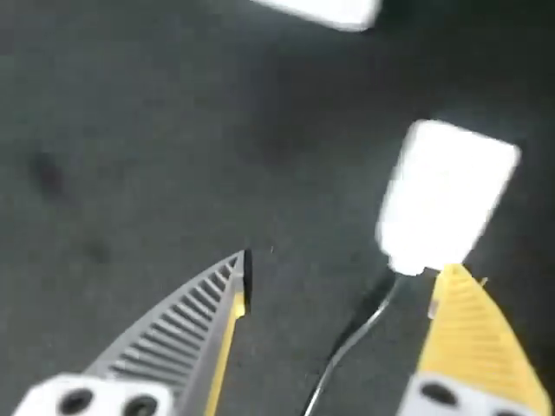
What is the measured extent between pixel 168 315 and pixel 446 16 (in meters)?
0.136

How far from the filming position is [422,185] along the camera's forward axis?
0.507ft

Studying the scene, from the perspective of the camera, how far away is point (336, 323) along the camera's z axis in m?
0.183

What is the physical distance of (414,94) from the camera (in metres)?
0.150

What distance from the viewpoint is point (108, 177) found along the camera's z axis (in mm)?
176

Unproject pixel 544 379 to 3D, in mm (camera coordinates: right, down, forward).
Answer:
(124, 79, 176)

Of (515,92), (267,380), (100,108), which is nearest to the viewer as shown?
(515,92)

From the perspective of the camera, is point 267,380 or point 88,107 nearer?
point 88,107

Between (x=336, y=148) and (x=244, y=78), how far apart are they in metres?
0.046

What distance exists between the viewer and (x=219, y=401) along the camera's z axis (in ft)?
0.672

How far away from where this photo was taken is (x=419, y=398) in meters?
0.072

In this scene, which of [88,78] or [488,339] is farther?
[88,78]

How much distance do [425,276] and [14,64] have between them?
19.7 cm

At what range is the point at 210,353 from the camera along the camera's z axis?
92mm

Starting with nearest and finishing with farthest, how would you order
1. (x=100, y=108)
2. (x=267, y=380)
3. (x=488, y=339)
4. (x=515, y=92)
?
(x=488, y=339) < (x=515, y=92) < (x=100, y=108) < (x=267, y=380)

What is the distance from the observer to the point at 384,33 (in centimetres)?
14.5

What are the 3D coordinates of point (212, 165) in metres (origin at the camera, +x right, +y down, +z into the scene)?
(-0.024, -0.016, 0.168)

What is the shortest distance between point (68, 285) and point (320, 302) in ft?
0.408

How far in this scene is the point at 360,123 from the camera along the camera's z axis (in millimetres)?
155

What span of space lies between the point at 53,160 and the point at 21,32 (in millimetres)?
54

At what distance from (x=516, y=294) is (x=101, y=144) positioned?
188 mm

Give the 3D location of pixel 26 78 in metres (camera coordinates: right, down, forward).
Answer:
(-0.102, -0.053, 0.168)

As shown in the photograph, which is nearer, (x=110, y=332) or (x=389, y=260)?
(x=389, y=260)
